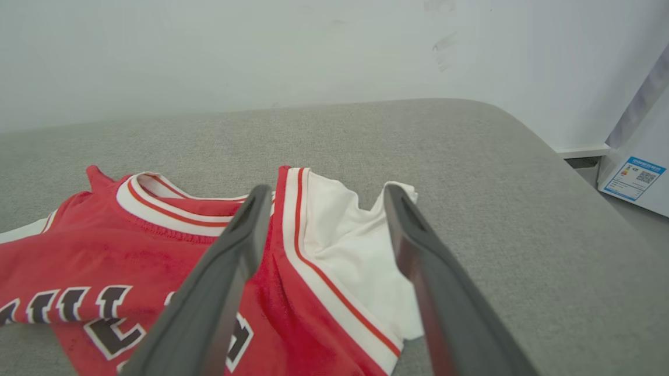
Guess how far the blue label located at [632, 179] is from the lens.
Close to 67.1 cm.
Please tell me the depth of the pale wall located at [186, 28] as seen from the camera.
Maybe 48.5 cm.
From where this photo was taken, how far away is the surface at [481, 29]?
About 53.2 cm.
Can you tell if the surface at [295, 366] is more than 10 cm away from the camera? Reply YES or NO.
YES
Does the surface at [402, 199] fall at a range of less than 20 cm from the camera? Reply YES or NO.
YES
